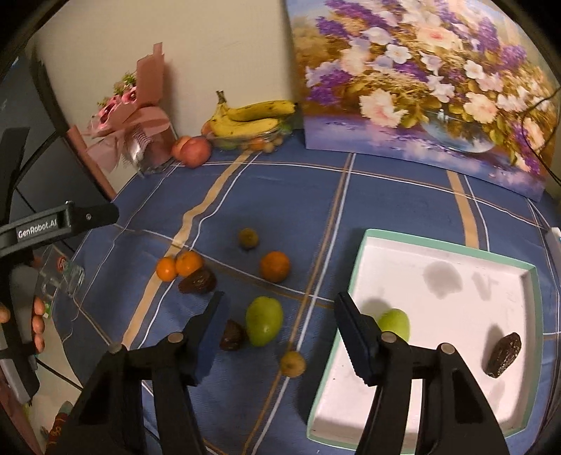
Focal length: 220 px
**Camera distance of the point at [293, 182]? Use centimeters. Tell me briefly.**
About 35.5 centimeters.

**How distant is the small olive fruit at [248, 238] from the blue checked cloth at [386, 196]? Use centimeters. Tell me briefly.**
My estimate is 21.3 centimeters.

**Depth estimate for the point at [213, 215], please. Use centimeters. Tell me briefly.**
Roughly 34.7 centimeters.

**Which is closer to the camera if you compare the pink bouquet at [132, 123] and the blue checked cloth at [386, 196]? Tell me briefly.**
The blue checked cloth is closer.

